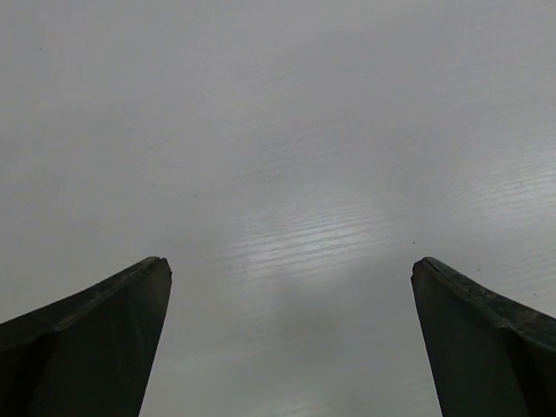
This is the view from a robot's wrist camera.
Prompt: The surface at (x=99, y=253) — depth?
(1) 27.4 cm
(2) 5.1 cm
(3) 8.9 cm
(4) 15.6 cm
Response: 1

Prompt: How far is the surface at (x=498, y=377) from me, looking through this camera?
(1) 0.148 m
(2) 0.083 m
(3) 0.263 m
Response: 2

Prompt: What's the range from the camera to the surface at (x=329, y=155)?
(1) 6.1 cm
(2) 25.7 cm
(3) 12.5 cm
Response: 2

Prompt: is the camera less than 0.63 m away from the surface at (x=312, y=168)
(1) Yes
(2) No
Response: 1

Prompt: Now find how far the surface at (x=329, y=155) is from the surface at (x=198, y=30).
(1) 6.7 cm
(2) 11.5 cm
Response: 2

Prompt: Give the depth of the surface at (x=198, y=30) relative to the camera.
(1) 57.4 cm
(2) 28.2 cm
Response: 2

